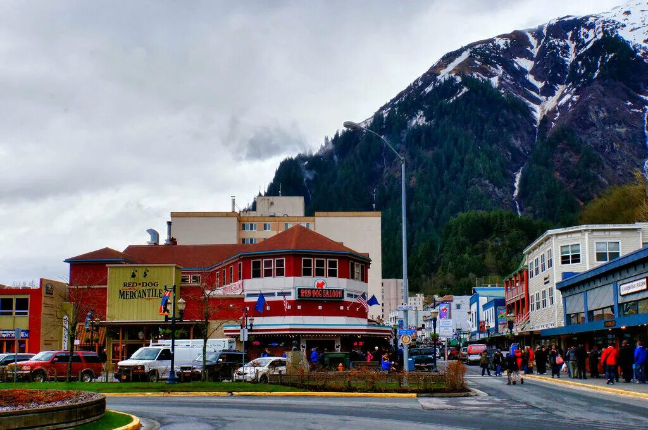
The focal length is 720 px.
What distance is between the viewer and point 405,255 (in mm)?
32594

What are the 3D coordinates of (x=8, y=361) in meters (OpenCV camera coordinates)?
(-19.84, 9.21, 45.25)

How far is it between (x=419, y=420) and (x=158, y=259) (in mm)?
62563

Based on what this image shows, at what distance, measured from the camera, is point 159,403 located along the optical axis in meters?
27.1

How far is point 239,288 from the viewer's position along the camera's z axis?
60875 millimetres

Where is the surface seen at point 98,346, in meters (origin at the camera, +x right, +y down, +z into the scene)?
(-20.23, 11.77, 64.50)

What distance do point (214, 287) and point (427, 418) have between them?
116 ft

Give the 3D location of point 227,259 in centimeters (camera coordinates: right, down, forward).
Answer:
(-869, 402, 6481)

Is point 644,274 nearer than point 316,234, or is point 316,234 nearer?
point 644,274

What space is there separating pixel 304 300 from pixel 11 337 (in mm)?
27300

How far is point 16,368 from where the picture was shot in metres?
38.0

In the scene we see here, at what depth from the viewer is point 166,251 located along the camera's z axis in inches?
3091

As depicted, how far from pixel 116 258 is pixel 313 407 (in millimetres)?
48695

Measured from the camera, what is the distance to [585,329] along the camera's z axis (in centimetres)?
4578

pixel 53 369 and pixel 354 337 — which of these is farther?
pixel 354 337

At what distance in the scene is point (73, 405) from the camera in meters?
16.2

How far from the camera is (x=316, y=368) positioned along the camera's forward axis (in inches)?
1495

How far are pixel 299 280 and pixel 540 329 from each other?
23492 mm

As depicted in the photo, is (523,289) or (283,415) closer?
(283,415)

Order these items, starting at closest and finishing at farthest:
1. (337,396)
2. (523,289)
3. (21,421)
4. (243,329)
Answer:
(21,421), (337,396), (243,329), (523,289)

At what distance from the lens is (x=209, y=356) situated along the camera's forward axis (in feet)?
135

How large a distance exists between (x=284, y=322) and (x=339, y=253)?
7511 mm

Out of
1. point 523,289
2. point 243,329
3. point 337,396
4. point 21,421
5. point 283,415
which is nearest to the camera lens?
point 21,421
